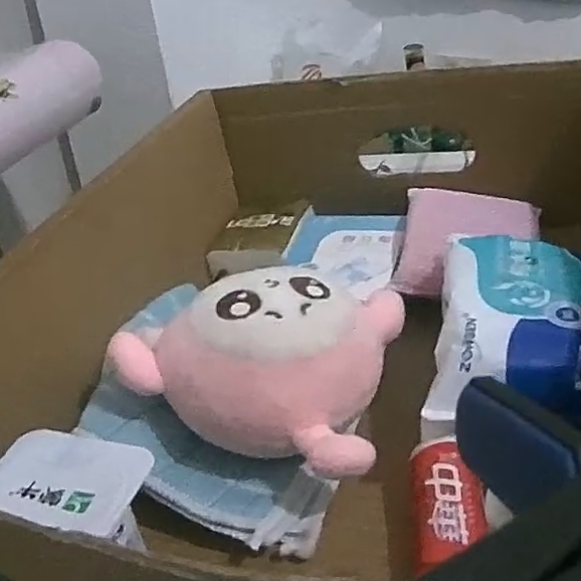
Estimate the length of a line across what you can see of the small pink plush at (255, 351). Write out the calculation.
True span ≈ 8.0 cm
Opposite edges: (228, 449), (279, 267)
Apparent span = √((279 − 228)² + (449 − 267)²) = 189 px
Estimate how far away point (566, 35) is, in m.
1.614
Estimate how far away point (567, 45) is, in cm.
162.0
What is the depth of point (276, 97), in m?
0.491
